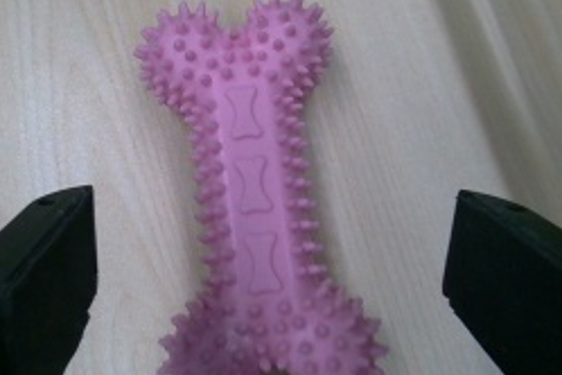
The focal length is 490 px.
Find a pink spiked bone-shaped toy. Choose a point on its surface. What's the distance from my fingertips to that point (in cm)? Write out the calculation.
Where the fingertips would meet: pixel (261, 206), depth ≈ 11.2 cm
Pink spiked bone-shaped toy: pixel (271, 319), depth ≈ 12.3 cm
Forward = object depth − fingertip depth = 12.3 − 11.2 = 1.1 cm
Right of the fingertips ≈ 0.4 cm
Down from the fingertips ≈ 2.9 cm
Distance = √(forward² + right² + down²) = √(1.1² + 0.4² + 2.9²) = 3.1 cm
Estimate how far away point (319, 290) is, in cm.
12.6
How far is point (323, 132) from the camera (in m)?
0.162
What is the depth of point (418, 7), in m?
0.170
